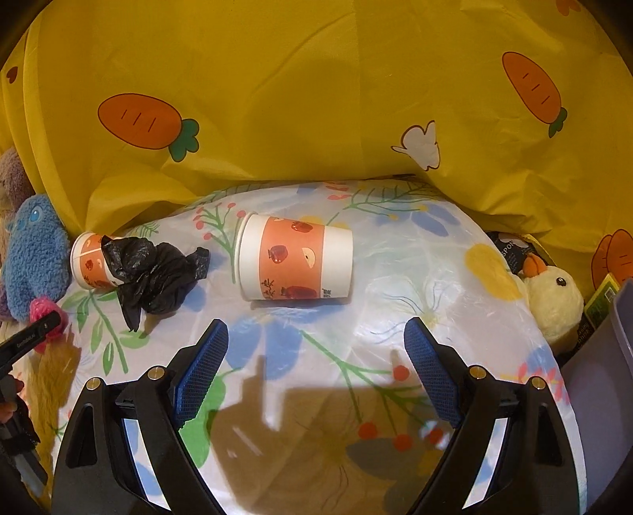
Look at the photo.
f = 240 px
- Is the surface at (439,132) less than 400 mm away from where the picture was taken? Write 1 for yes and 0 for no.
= 1
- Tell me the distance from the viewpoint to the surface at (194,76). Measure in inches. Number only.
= 8
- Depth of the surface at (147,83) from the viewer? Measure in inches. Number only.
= 8
